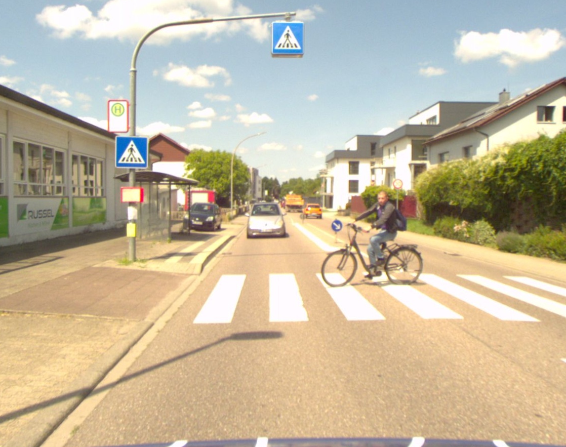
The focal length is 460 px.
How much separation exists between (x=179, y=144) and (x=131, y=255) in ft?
146

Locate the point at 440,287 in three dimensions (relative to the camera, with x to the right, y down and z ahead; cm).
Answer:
(304, 124, 924)

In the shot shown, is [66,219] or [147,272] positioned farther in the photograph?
[66,219]

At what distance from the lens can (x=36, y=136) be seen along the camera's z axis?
1575 cm

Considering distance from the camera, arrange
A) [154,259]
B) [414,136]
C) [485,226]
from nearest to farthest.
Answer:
[154,259] → [485,226] → [414,136]

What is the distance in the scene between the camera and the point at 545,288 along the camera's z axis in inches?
383

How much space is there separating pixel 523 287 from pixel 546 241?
187 inches

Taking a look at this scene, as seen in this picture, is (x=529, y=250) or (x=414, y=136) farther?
(x=414, y=136)

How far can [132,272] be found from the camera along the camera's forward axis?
10.3m

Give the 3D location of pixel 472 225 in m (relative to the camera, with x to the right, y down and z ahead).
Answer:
(7.65, 0.05, 19.23)

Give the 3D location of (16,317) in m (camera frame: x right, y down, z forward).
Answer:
(-3.64, 1.27, 6.13)

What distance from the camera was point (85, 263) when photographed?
35.9 feet

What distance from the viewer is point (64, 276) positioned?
9.23 meters

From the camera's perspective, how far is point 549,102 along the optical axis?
34.0 metres

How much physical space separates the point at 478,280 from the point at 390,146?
58.3 metres

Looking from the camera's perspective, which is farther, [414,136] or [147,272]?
[414,136]

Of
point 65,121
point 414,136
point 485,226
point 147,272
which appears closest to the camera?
point 147,272

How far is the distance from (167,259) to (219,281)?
2.97m

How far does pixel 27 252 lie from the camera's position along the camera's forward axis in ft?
43.0

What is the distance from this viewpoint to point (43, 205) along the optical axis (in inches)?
640

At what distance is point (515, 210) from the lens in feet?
57.2

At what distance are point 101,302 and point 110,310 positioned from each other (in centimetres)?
52

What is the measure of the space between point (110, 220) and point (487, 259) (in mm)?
17644
